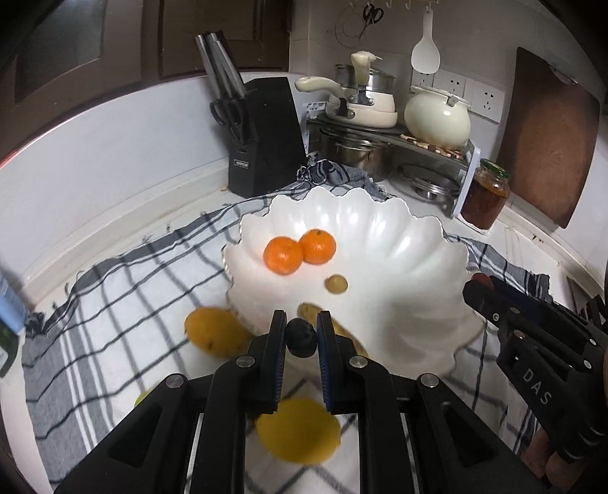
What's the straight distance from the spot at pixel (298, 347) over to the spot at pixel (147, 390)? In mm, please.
188 millimeters.

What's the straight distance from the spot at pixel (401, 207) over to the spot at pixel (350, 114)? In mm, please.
262 millimeters.

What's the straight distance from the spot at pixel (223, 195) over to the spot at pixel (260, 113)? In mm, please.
191 millimeters.

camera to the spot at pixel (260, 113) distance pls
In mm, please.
329 millimeters.

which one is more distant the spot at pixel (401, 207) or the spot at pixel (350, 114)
The spot at pixel (350, 114).

